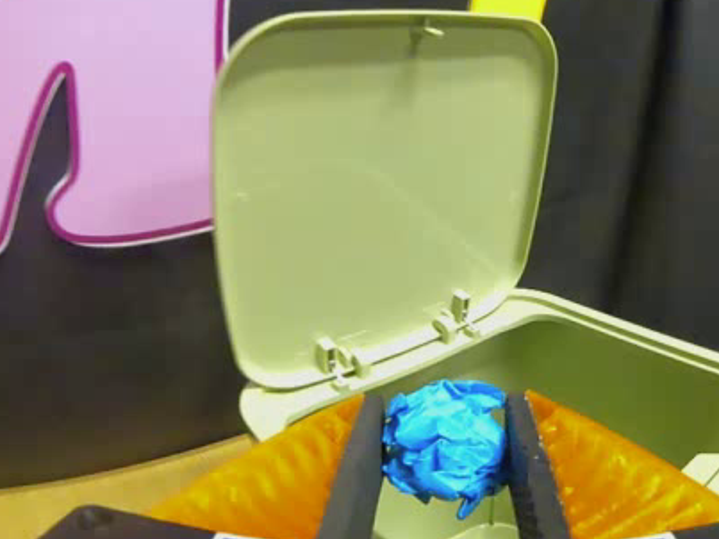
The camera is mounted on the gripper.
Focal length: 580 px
The spot at (702,25) vs the spot at (88,202): how much deeper into the scene is the first? Reply in plain English.
=> Roughly 13.2 in.
Given the spot at (172,172) and the crumpled blue paper ball at pixel (445,438), return the one closer to the camera. Reply in plain English.
=> The crumpled blue paper ball at pixel (445,438) is the nearer one.
Judging from the image, how far is the spot at (468,165) from the crumpled blue paper ball at pixel (445,438)? Reply in plain English.
=> Close to 7.4 in.
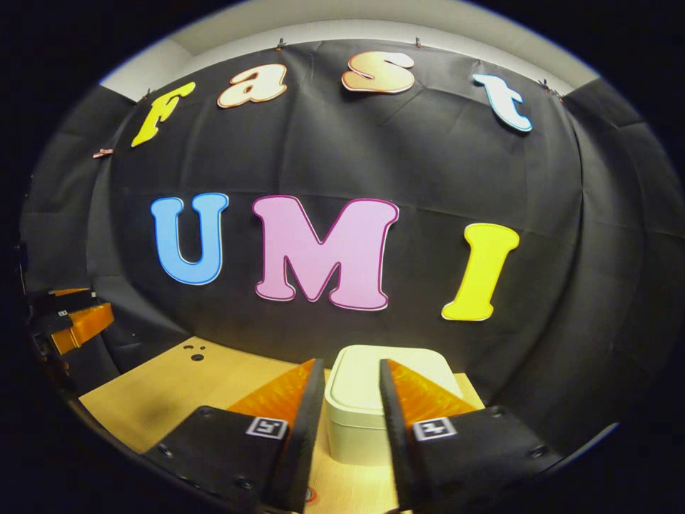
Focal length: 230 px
The wooden table at pixel (181,378) vs the cream garbage bin at pixel (363,403): how much deeper into the scene is the first? Reply in plain English.
=> Roughly 10.1 in.
Given the spot at (449,275) and the spot at (307,374), return the one closer to the camera. Reply in plain English.
=> The spot at (307,374) is the nearer one.
Judging from the image, how far is the cream garbage bin at pixel (363,403) from the wooden table at pixel (181,378)? Reply in plain English.
=> Close to 25.6 in.
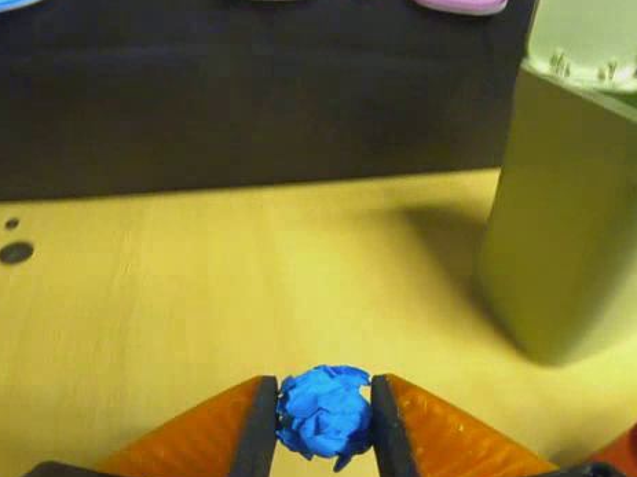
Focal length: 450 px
Given the blue crumpled paper at pixel (325,414) and the table at pixel (208,286), return the one closer to the camera. Reply in plain English.
=> The blue crumpled paper is the nearer one.
Judging from the image, how far is the blue crumpled paper at pixel (325,414) from the table at pixel (208,286)? Reply in plain English.
=> Close to 14.0 in.
